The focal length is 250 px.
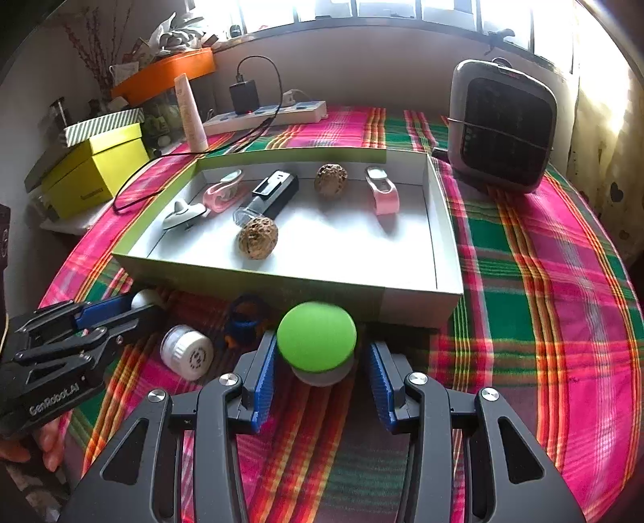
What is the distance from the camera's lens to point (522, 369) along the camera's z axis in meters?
0.099

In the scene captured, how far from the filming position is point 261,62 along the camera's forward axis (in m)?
0.428

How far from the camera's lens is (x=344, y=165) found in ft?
0.691

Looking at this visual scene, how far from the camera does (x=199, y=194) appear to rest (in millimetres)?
244

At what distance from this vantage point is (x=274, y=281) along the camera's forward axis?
0.117 metres

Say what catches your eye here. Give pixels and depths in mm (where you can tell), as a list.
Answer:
- dark blue ring [246,322]
- heater [500,125]: 155 mm

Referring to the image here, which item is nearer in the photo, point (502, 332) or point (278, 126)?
point (502, 332)

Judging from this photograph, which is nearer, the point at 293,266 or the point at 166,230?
the point at 293,266

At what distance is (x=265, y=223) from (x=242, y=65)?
57.6 cm

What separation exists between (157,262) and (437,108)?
1.899ft

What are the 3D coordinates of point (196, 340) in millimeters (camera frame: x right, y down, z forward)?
(-63, 36, 112)

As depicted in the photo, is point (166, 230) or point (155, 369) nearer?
point (155, 369)

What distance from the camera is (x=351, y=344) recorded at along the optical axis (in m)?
0.096

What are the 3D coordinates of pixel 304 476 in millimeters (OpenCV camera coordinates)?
(-7, 95, 84)

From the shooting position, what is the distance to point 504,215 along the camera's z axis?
7.01 inches

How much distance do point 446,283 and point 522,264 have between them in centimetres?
8.8

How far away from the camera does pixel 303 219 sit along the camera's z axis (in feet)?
0.632

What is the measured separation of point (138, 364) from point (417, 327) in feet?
0.590
